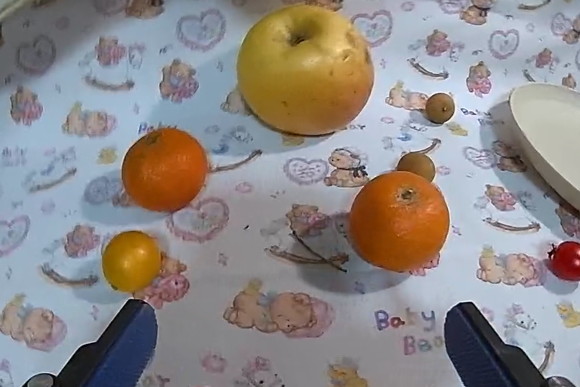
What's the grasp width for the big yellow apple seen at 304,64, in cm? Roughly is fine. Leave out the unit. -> 9
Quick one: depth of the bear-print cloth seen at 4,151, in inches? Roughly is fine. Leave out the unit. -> 10
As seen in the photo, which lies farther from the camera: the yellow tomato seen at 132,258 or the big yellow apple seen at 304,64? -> big yellow apple
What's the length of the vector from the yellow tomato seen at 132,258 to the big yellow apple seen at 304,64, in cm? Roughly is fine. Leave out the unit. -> 14
